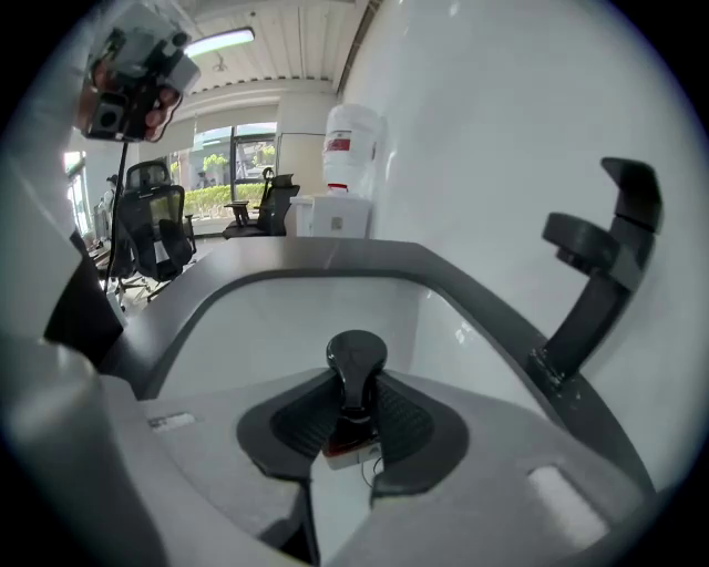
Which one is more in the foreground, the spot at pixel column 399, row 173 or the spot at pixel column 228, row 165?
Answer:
The spot at pixel column 399, row 173.
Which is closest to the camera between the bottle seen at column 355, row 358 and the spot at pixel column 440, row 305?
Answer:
The bottle seen at column 355, row 358.
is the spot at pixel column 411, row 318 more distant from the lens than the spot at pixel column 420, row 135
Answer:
No.
